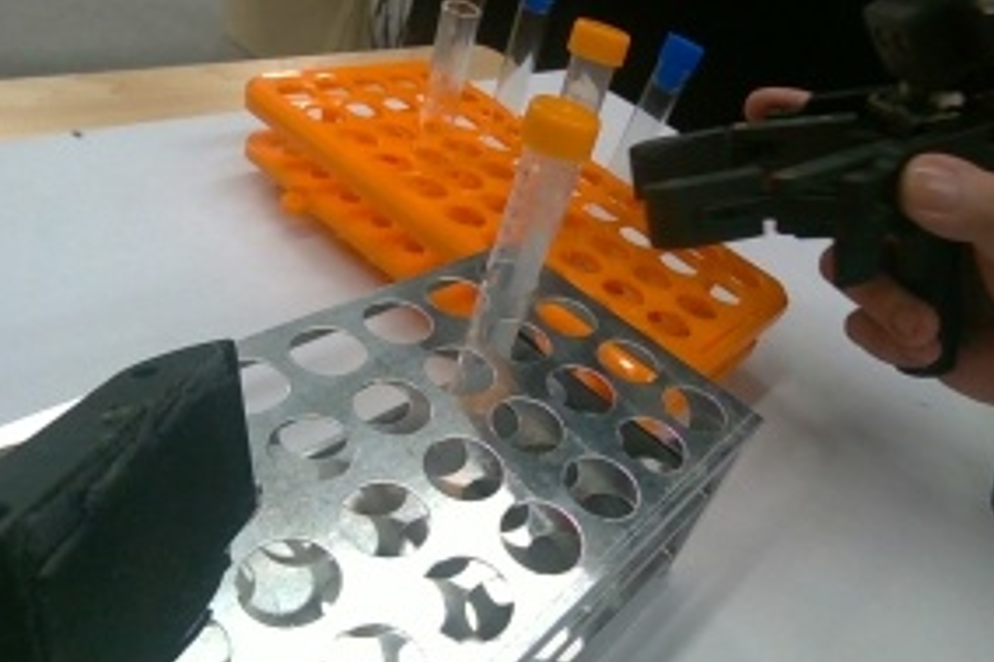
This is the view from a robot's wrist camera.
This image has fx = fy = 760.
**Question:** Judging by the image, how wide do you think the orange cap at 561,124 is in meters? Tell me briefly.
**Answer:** Roughly 0.019 m.

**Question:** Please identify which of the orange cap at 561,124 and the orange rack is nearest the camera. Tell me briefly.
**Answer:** That would be the orange cap.

